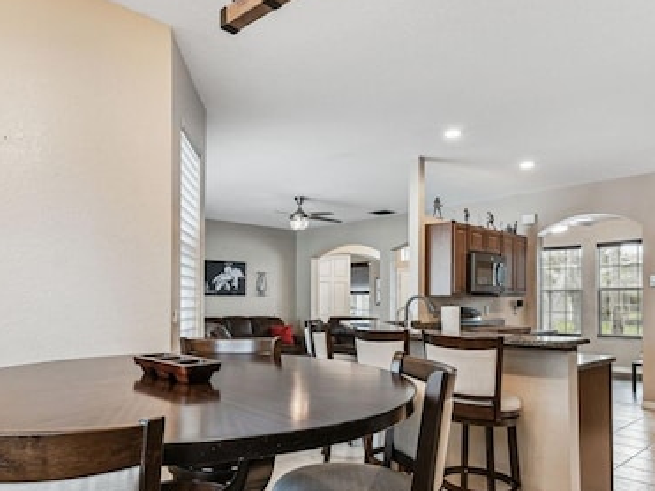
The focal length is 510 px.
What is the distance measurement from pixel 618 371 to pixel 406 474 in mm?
8117

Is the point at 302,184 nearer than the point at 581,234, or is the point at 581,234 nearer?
the point at 302,184

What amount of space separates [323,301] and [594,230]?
4636mm

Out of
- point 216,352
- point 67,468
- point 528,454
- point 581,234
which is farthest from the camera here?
point 581,234

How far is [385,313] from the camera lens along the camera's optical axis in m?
9.18

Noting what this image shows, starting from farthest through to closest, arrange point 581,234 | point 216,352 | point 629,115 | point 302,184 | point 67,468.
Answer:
point 581,234 → point 302,184 → point 629,115 → point 216,352 → point 67,468

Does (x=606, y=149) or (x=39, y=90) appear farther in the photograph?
(x=606, y=149)

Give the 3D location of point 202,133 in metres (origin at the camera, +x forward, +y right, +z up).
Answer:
(3.80, -0.96, 0.83)

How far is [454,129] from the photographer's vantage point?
15.2ft

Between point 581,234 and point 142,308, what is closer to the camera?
point 142,308

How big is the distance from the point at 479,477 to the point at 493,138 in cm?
307

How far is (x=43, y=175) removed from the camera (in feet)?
7.03

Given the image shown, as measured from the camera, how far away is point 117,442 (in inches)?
26.8

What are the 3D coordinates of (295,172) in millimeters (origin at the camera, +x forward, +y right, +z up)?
(5866, -394, 815)

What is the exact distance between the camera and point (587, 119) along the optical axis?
449cm

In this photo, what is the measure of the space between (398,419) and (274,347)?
113cm

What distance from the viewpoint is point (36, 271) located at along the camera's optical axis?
2085 mm

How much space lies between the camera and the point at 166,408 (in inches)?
42.5

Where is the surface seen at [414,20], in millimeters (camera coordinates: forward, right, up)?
(2836, 426, 1159)

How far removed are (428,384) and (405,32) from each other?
7.41ft

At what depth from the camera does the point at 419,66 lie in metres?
3.37

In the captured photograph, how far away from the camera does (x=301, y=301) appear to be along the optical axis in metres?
10.0

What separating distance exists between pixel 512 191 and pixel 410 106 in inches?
143
